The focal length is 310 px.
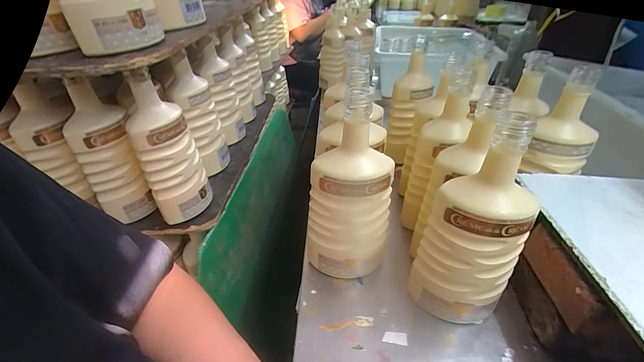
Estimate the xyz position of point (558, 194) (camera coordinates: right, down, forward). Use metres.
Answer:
(0.308, 0.017, 0.408)

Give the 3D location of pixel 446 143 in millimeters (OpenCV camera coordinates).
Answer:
(167, -50, 420)

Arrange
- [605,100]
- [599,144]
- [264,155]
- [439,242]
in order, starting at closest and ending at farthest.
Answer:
1. [439,242]
2. [605,100]
3. [599,144]
4. [264,155]

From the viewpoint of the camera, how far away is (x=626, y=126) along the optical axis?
0.432 metres

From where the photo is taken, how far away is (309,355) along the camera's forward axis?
359 millimetres

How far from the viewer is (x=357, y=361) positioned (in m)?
0.352

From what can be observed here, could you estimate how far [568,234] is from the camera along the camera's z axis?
1.125 ft

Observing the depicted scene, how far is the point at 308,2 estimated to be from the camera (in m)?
0.963

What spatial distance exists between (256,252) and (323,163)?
0.357 metres

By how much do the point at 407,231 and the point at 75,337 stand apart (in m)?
0.448

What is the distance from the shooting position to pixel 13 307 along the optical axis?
0.524 ft

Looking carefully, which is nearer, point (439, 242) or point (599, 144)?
point (439, 242)

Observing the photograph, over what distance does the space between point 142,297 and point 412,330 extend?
30.0cm

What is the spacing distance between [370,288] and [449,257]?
0.132m

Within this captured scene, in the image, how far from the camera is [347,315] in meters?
0.399

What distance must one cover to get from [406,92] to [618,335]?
1.459 ft

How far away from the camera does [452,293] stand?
364mm

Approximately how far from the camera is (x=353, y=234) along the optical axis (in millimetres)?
395

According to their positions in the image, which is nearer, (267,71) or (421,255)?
(421,255)

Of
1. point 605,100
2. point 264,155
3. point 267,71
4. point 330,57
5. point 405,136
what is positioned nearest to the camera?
point 605,100

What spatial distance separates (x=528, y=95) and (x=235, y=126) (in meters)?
0.567

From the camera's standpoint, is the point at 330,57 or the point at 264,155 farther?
the point at 330,57

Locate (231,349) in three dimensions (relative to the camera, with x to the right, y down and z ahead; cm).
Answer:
(-7.8, 14.5, 26.9)
